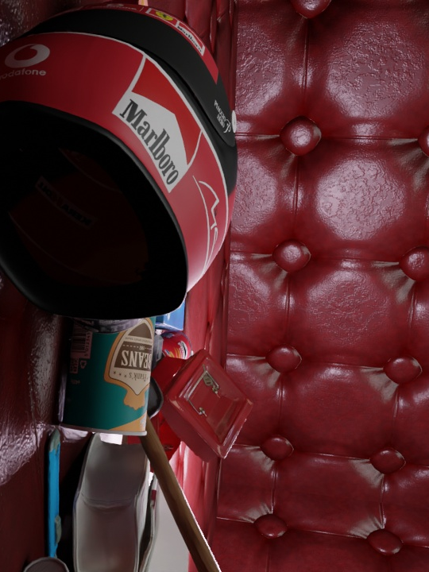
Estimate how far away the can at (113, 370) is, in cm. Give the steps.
Opposite edges: (132, 319), (132, 435)
True size ≈ 13.4 cm
Apparent size = 435 - 319 = 116 px
Focal length ≈ 730 px
Depth = focal length × true size / apparent size = 730 × 13.4 / 116 = 84.3 cm
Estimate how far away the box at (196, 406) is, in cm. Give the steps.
Opposite edges: (161, 360), (232, 445)
True size ≈ 16.7 cm
Apparent size = √((232 - 161)² + (445 - 360)²) = 111 px
Depth = focal length × true size / apparent size = 730 × 16.7 / 111 = 109.8 cm
